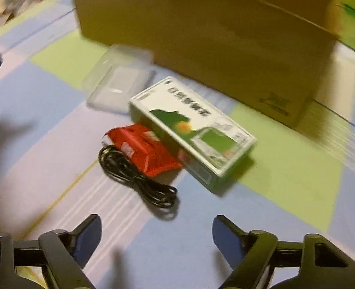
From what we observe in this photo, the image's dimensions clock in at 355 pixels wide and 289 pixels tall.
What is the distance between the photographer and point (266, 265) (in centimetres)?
7.1

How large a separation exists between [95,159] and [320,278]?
214 mm

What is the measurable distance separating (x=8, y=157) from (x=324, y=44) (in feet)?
1.061

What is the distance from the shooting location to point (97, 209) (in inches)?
8.07

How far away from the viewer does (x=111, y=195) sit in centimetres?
21.4

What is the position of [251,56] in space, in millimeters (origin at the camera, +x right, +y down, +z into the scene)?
(75, -87, 238)

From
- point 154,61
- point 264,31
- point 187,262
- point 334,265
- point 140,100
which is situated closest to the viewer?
point 334,265

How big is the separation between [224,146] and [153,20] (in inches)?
6.50

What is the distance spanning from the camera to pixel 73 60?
321 millimetres

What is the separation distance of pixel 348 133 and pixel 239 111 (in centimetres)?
15.4

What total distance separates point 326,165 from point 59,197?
277 millimetres

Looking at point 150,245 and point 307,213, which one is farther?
point 307,213

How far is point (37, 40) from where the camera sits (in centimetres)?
35.5

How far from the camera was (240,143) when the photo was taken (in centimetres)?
21.9

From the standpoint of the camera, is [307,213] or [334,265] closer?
[334,265]

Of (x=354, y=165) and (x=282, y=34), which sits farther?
(x=354, y=165)

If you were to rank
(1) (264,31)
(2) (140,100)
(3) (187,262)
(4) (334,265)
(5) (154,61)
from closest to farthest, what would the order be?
(4) (334,265) → (3) (187,262) → (1) (264,31) → (2) (140,100) → (5) (154,61)

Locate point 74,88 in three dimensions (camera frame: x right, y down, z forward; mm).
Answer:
(-124, -69, 289)

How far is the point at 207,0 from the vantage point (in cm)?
21.5

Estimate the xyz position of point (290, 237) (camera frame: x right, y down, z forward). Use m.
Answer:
(0.102, 0.081, 0.202)

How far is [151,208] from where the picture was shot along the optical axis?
0.691ft

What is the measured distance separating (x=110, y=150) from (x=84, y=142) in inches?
1.51

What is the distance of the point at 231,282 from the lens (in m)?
0.062
